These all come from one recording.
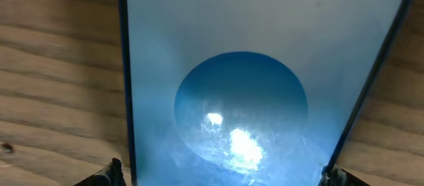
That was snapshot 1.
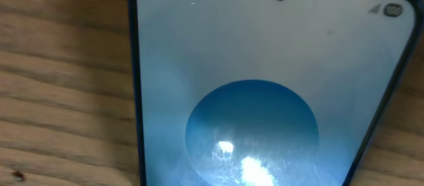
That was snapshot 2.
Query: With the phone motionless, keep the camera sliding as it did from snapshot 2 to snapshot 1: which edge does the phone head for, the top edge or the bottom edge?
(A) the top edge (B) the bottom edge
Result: A
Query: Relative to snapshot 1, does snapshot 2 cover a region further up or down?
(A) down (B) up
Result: B
